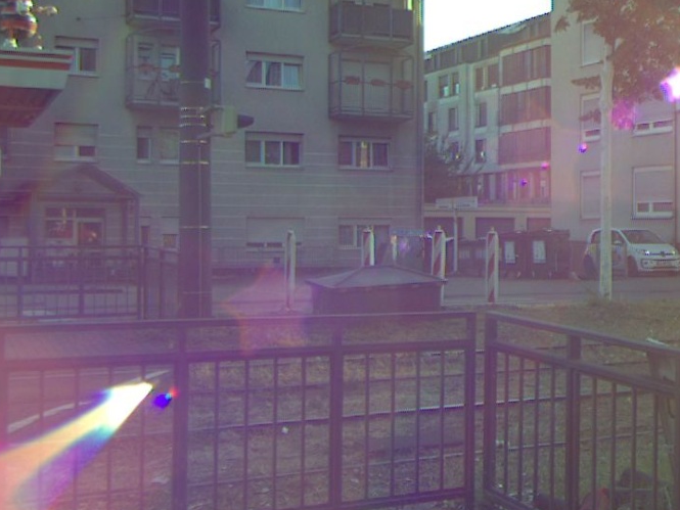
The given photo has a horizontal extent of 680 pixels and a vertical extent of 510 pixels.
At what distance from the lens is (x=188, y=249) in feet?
42.4

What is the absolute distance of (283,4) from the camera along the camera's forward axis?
1557 inches

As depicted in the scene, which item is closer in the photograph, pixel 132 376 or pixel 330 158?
pixel 132 376

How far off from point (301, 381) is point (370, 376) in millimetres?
669

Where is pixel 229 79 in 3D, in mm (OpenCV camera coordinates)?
(-4117, -6456, 38787)

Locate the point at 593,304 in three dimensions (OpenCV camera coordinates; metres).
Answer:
(3.81, 0.71, 14.77)

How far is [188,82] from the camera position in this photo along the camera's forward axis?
1290cm

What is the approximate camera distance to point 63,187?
1354 inches

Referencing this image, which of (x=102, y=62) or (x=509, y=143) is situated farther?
(x=509, y=143)

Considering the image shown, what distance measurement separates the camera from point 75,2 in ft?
121

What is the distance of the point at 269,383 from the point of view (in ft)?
29.1

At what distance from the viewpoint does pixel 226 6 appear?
38628mm

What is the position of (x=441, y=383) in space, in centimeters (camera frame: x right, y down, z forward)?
(92, 110, 899)

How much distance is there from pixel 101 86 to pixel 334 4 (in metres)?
9.20

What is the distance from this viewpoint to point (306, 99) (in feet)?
131

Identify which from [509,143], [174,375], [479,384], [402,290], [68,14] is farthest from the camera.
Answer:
[509,143]

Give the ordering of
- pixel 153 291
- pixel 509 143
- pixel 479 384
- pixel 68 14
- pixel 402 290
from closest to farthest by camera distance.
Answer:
pixel 479 384
pixel 153 291
pixel 402 290
pixel 68 14
pixel 509 143

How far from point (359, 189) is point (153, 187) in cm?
811

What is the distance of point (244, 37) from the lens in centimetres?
3888

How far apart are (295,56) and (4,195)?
38.6ft

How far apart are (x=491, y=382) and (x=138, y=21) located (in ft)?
103

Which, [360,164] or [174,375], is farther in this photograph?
[360,164]

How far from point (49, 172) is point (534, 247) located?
53.5 feet
